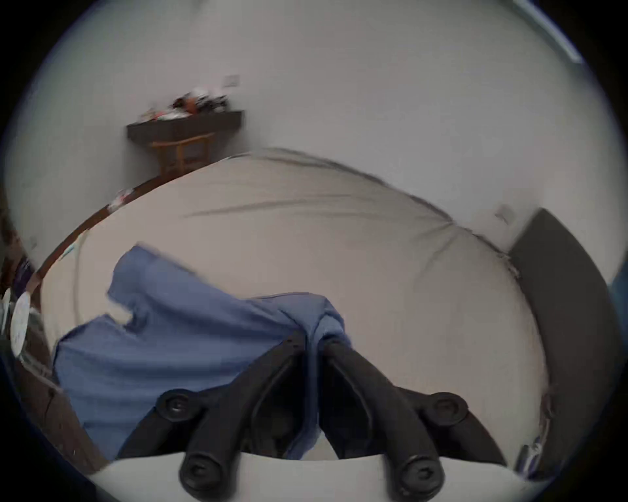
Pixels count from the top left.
Of point (316, 119) and point (403, 288), the one farther from the camera is point (316, 119).
The distance of point (316, 119) from point (403, 288) is about 43in.
The real-world distance between point (384, 131) and point (365, 259) is approximately 34in.
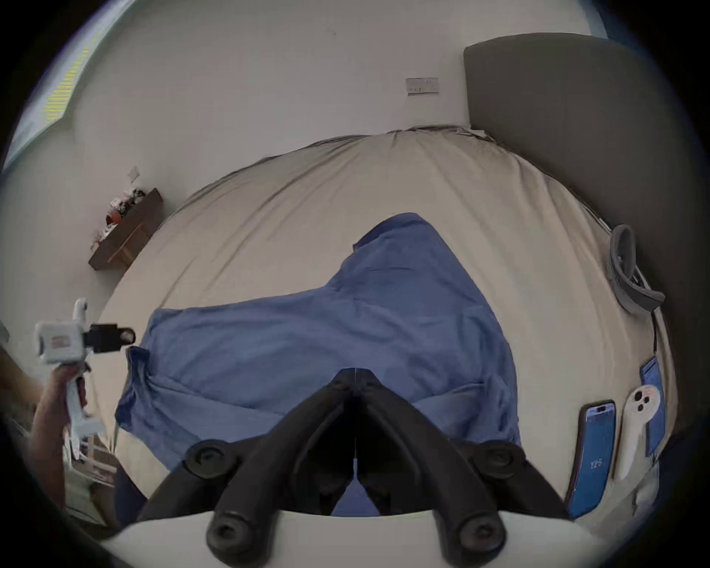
Of point (236, 281) and point (349, 293), the one farther from the camera is point (236, 281).
The distance of point (271, 171) from point (373, 123) is about 24in.
The real-world distance between point (449, 135) and point (416, 334) is approximately 41in.
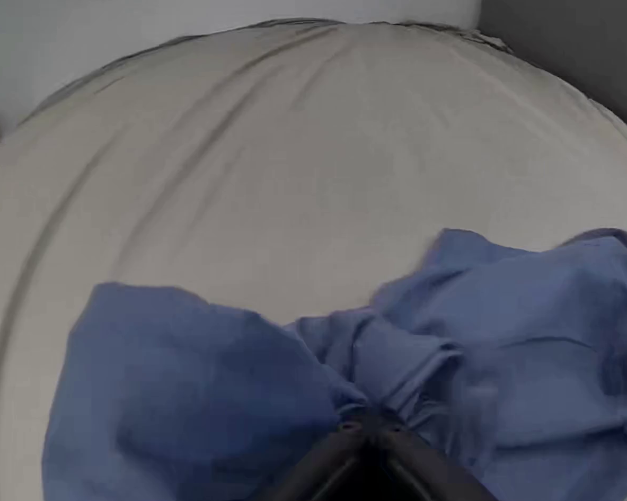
Of point (529, 140) and point (146, 225), the one farther from the camera is point (529, 140).
The distance of point (529, 140) from point (552, 189) is about 5in.
The real-world distance between point (357, 169) and point (380, 178) is approximately 1in.
